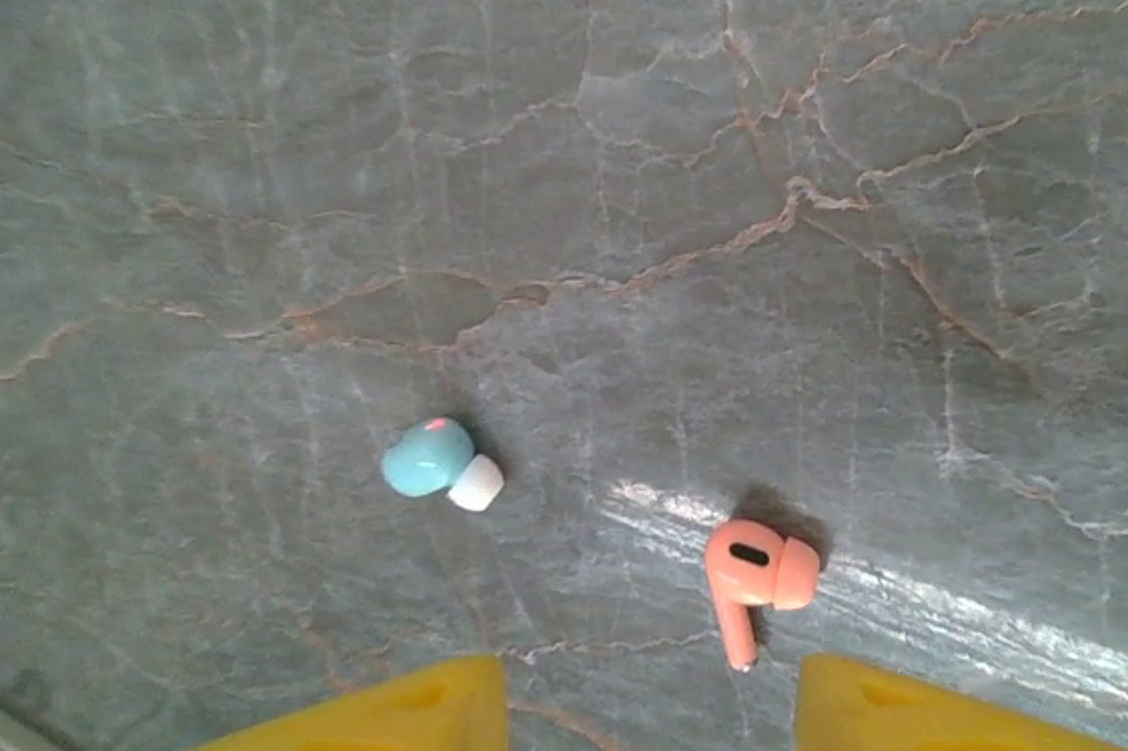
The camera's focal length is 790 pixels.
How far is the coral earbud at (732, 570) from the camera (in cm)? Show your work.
Physical size ≈ 1.8 cm
Edge pixels: (705, 545), (775, 608)
Size in the image = √((775 − 705)² + (608 − 545)²) = 94 px
Distance from the camera = focal length × physical size ÷ size in the image = 790 × 1.8 ÷ 94 = 15.1 cm
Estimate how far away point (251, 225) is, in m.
0.190
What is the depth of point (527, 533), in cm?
17.8
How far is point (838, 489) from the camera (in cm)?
14.7
